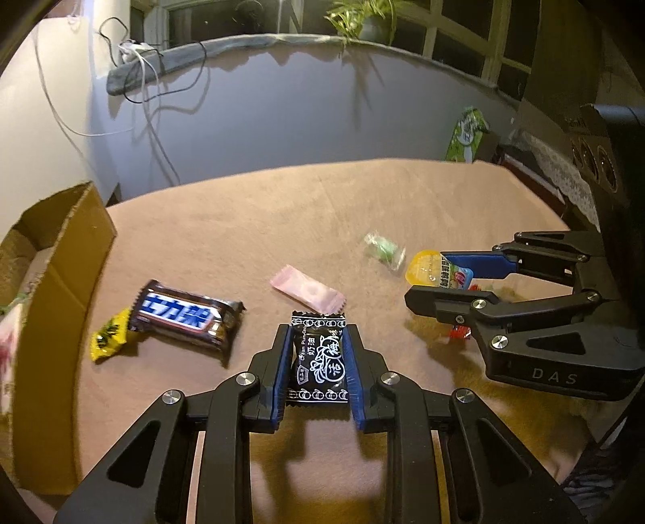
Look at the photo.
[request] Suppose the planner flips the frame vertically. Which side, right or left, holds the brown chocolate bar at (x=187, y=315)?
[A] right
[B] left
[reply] B
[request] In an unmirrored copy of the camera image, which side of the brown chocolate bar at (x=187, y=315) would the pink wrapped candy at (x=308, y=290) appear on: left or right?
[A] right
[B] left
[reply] A
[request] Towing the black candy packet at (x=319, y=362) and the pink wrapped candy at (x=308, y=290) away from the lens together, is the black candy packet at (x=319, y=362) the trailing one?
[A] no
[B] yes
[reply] B
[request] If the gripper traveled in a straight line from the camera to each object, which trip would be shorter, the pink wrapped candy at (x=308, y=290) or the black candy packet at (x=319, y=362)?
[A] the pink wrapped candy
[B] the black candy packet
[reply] B
